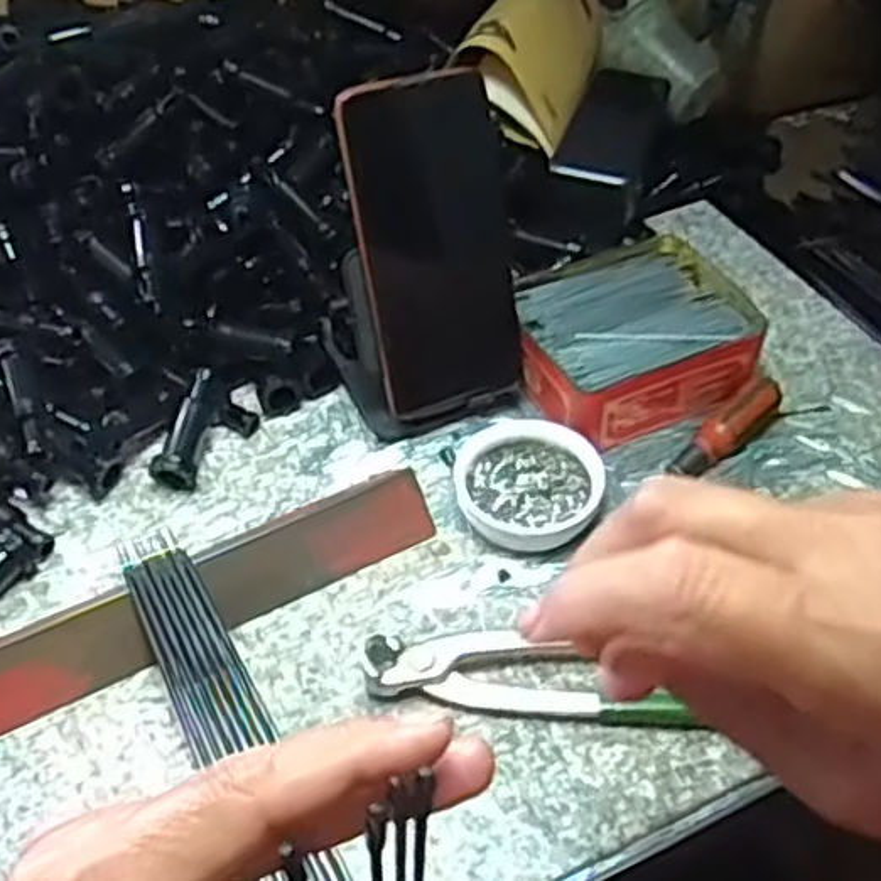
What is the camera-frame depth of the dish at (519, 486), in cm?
52.2
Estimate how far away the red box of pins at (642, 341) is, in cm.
58.3
